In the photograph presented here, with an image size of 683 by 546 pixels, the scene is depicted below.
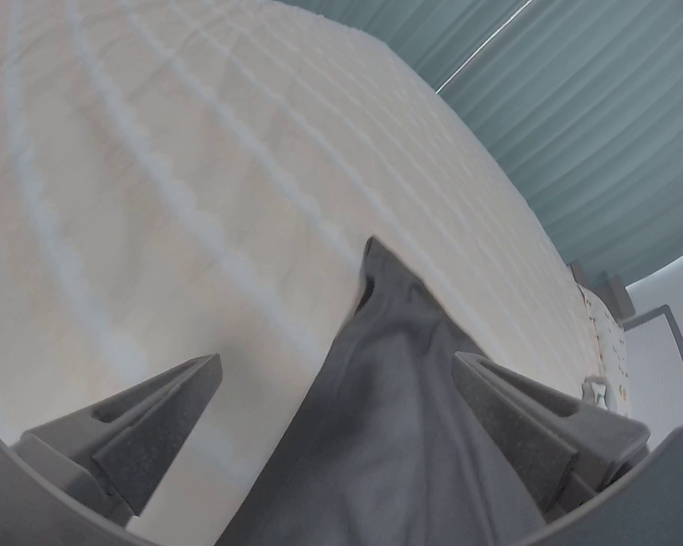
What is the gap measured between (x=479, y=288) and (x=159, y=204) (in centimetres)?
33.4

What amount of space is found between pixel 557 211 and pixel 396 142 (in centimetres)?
137.6

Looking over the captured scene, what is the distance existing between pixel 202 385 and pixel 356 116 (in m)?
0.34

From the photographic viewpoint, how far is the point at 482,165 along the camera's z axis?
63.6cm

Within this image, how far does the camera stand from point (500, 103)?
0.95 metres

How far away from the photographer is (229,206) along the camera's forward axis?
14.7 cm

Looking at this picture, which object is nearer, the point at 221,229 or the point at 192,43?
the point at 221,229

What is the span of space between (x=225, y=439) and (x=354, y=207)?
0.623 ft

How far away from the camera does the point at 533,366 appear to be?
319mm

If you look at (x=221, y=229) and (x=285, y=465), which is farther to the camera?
(x=221, y=229)

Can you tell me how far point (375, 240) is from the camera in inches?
8.26

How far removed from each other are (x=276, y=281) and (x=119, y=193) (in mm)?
107

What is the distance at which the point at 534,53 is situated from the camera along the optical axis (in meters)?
0.71

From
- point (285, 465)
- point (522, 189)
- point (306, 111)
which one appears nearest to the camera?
point (285, 465)

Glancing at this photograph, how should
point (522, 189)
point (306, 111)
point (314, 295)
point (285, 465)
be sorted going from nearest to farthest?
point (285, 465) → point (314, 295) → point (306, 111) → point (522, 189)

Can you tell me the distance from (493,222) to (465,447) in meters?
0.41

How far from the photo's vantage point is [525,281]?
17.02 inches

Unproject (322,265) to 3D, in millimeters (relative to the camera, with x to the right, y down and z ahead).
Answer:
(-13, -5, 173)

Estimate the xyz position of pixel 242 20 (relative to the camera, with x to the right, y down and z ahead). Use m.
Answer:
(-0.154, -0.386, 0.252)

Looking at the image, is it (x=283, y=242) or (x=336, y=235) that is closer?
(x=283, y=242)

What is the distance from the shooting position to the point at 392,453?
14.1 cm

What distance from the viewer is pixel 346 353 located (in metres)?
0.15

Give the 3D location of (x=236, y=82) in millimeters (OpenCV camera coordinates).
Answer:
(-105, -186, 192)
